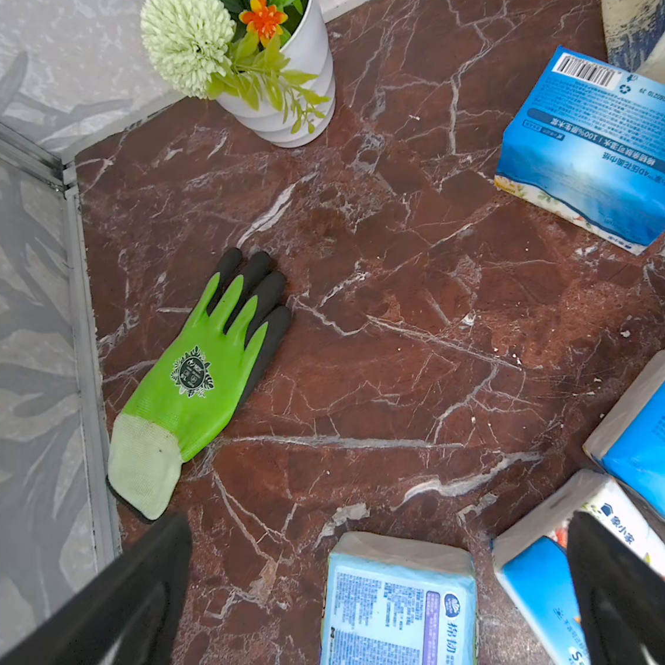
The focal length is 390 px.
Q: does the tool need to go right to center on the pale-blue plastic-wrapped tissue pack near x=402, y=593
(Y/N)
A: Y
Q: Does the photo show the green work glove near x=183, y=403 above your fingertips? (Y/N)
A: Y
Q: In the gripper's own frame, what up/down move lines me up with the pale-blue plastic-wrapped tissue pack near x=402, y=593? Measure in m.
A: down 0.179
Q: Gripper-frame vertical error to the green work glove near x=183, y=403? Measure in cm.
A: down 14.8
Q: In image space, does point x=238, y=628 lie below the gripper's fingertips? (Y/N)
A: Y
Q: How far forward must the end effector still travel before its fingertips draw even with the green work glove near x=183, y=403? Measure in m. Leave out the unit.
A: 0.228
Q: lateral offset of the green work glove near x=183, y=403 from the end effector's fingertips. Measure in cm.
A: left 18.4
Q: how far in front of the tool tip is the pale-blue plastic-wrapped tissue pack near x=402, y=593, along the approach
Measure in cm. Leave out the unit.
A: 8.8
